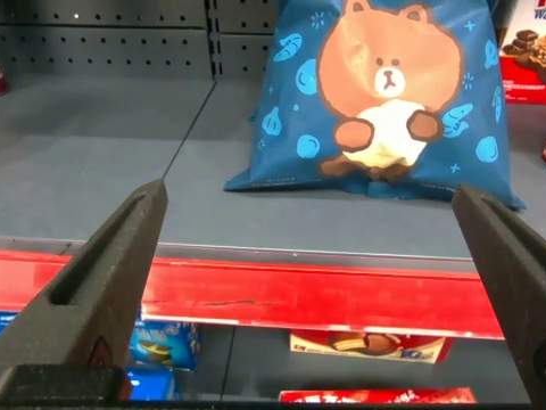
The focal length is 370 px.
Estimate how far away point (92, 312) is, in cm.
7.0
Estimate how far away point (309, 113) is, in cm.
24.4
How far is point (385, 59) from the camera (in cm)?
23.2
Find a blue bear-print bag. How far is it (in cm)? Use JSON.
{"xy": [382, 124], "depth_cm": 23.7}
